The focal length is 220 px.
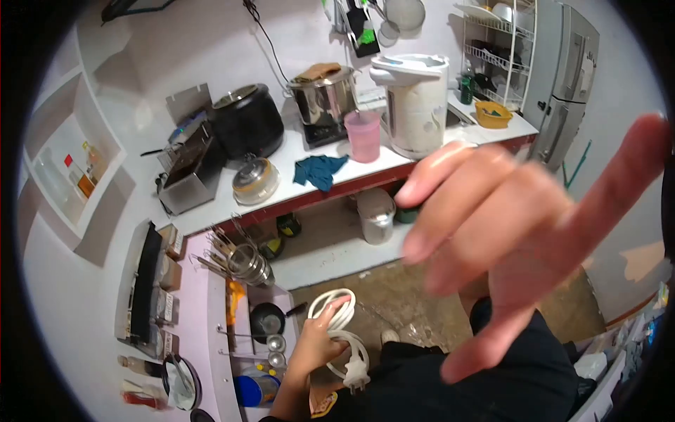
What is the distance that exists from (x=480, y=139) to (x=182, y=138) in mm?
1330

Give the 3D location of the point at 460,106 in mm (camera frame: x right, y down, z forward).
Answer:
(633, -561, 988)

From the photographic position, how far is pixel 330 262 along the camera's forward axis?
4.823ft

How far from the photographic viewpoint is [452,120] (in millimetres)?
929

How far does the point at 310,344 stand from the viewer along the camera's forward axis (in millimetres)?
286

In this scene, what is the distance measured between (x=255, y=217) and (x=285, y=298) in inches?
29.32

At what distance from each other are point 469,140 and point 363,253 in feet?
3.28

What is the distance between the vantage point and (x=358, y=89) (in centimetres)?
117.2

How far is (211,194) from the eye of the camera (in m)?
0.83

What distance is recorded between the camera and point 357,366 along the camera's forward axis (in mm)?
190

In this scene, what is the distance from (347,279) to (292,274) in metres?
0.39

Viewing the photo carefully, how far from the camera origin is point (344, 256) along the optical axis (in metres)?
1.48

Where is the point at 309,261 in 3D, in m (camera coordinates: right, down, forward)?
(-0.265, 0.394, 1.507)

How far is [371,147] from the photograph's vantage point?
694mm

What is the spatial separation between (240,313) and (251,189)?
648 mm

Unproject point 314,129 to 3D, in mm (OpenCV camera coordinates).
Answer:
(-152, -366, 966)

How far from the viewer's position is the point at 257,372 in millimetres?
791

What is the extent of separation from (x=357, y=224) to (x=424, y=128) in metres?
0.94
